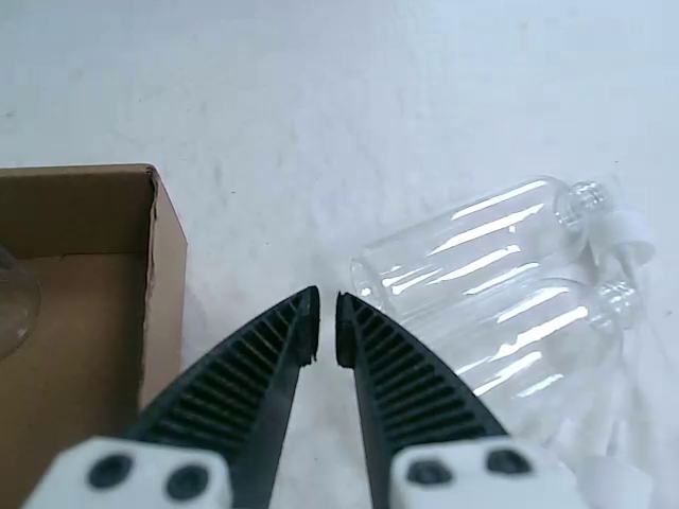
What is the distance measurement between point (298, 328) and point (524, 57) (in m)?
0.26

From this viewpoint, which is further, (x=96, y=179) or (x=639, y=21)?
(x=639, y=21)

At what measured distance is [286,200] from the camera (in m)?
0.23

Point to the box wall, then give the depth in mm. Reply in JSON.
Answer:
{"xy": [160, 266], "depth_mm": 166}

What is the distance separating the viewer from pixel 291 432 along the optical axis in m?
0.18

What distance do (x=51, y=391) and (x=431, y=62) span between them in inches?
10.24

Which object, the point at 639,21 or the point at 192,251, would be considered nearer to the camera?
the point at 192,251

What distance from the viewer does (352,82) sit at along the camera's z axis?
0.28 m

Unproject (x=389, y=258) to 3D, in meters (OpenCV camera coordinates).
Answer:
(0.019, 0.001, 0.220)

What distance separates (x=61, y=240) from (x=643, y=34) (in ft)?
1.20

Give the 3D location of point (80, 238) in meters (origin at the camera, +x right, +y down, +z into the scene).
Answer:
(-0.109, -0.007, 0.196)

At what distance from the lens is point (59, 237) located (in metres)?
0.20

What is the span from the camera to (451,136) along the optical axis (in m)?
0.26

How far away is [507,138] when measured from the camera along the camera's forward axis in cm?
26.2

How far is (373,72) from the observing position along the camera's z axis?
286 mm

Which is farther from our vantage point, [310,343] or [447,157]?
[447,157]

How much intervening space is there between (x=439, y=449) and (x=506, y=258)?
0.16 m

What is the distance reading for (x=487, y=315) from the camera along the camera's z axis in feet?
0.68
